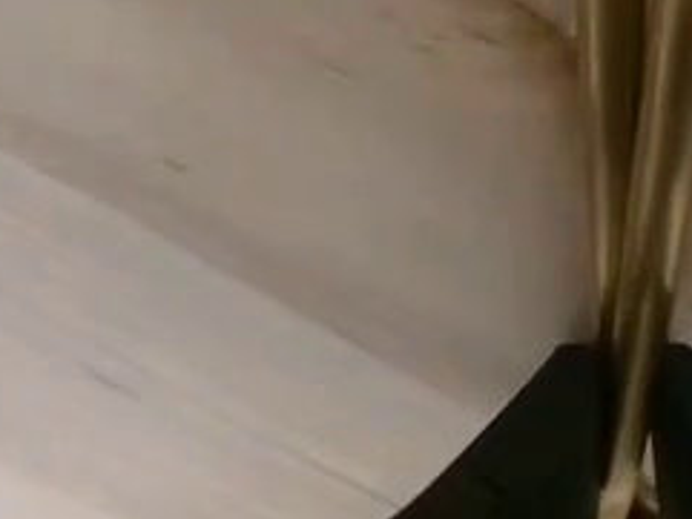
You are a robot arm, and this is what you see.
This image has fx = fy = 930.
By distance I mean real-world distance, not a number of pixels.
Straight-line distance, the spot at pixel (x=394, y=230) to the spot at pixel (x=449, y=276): 0.3 in.
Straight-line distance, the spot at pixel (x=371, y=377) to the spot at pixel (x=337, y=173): 1.0 in.
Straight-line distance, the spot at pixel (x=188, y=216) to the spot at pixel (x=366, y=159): 0.8 in.
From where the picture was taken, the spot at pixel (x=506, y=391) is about 4.2 in away.
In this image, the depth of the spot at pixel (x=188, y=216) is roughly 4.1 in.
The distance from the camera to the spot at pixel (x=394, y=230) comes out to 3.9 in.
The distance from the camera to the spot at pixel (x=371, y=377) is 4.4 in.
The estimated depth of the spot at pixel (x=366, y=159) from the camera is 3.8 in.
